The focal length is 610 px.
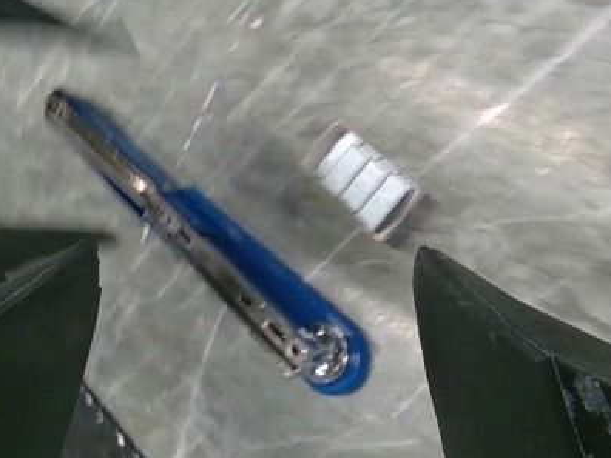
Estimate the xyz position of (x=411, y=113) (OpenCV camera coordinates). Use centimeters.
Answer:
(5.0, -5.5, 28.9)

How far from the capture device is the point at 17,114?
0.478 meters

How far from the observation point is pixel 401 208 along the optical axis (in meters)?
0.279

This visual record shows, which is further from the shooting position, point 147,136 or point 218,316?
point 147,136

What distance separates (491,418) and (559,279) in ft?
0.547

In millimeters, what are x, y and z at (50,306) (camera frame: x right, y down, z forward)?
(-49, 15, 116)

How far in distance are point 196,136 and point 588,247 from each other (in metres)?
0.224

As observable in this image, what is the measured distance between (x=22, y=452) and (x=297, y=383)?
21.2cm

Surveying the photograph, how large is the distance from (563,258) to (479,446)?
0.163m

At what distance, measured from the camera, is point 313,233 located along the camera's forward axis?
31.3 cm

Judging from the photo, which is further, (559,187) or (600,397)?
(559,187)

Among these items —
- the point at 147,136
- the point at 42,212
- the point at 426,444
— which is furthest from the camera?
the point at 42,212

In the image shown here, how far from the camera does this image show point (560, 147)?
0.826 ft

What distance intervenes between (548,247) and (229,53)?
212 millimetres

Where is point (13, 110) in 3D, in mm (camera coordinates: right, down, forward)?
(-241, -98, 481)

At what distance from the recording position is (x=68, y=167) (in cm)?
43.1

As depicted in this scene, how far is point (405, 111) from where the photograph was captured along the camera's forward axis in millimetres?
291

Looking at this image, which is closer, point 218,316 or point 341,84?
point 341,84

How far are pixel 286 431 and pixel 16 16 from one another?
0.226 m

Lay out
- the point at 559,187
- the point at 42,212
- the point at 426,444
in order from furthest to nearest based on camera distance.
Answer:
the point at 42,212, the point at 426,444, the point at 559,187

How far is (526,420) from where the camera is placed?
0.085 m

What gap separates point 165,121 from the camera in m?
0.381

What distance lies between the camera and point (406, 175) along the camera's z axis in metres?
0.288
